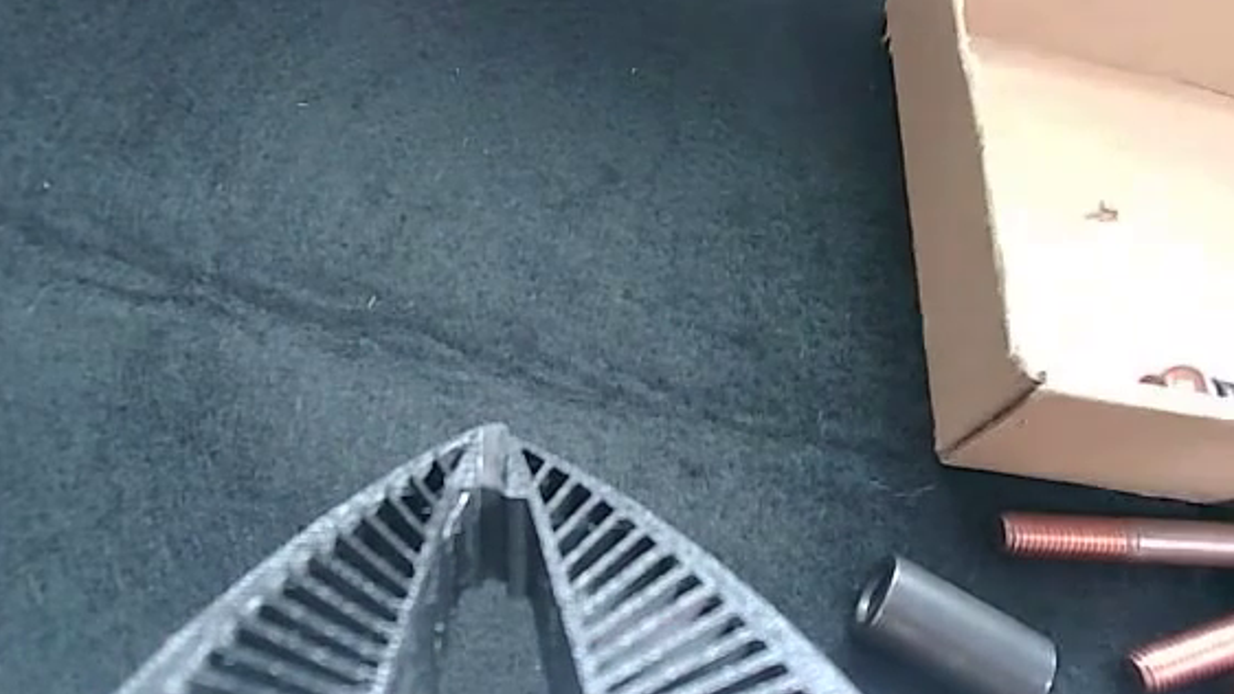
How much is the width of the sleeves seen at (x=956, y=633)?
Answer:
Approximately 0.015 metres
If you stretched a string from the sleeves seen at (x=956, y=633) straight to the box seen at (x=1101, y=227), how long would it be?
Answer:
Approximately 0.132 metres
